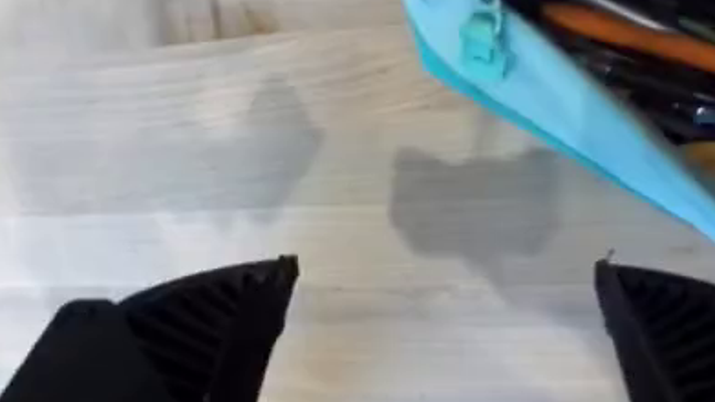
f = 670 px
(1) Let me know whether the surface at (472, 21) is farther from the camera than 15 cm.
[A] Yes [B] No
Solution: A
(2) depth of the surface at (97, 249)
[A] 42.7 cm [B] 20.5 cm
Solution: A
(3) i need the depth for the surface at (567, 170)
[A] 31.4 cm [B] 168.7 cm [C] 55.0 cm [D] 96.3 cm
Solution: A
